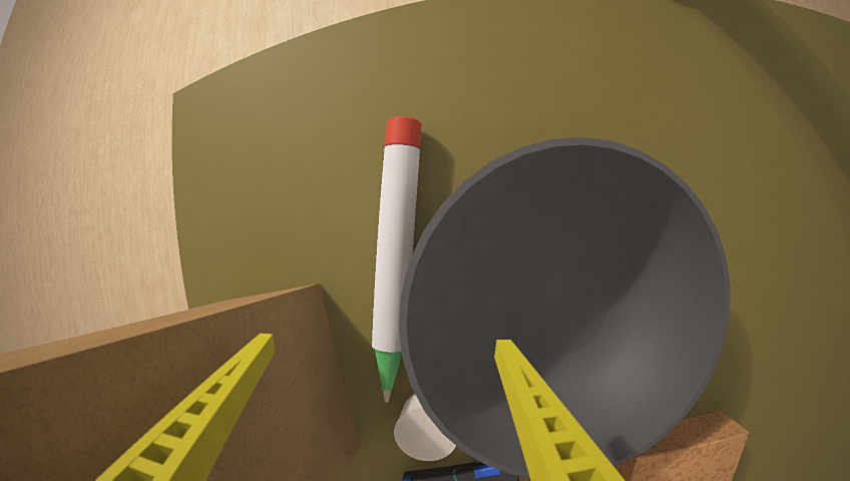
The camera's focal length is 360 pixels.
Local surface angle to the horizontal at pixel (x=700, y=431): 90 degrees
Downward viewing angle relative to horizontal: 82 degrees
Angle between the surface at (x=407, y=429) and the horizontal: 0 degrees
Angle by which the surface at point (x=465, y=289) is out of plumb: 44 degrees
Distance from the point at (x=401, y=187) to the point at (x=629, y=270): 12.3 cm
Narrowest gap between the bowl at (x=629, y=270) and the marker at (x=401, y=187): 2.0 cm
